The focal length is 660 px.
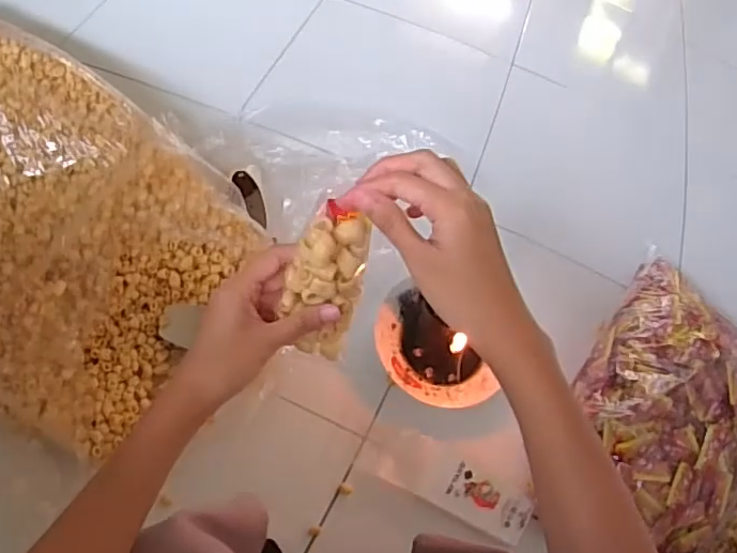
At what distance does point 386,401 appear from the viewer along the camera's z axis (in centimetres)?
84.1

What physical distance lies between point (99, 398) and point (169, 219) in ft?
0.809

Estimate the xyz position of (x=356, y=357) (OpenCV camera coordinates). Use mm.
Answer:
(-14, 104, 847)

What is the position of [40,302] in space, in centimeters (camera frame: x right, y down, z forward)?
(-38.6, 3.2, 70.9)

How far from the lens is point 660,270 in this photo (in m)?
0.939

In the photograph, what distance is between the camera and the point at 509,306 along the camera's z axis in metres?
0.347

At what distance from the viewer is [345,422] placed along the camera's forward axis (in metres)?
0.818

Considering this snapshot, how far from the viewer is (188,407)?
1.270 feet

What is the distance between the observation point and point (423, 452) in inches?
31.81

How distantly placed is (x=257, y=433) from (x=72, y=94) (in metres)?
0.493

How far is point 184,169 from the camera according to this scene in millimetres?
823

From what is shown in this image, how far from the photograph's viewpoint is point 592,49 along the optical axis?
9.172ft

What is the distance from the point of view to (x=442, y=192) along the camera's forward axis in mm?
364

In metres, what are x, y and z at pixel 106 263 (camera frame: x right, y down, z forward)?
(-0.325, -0.016, 0.773)
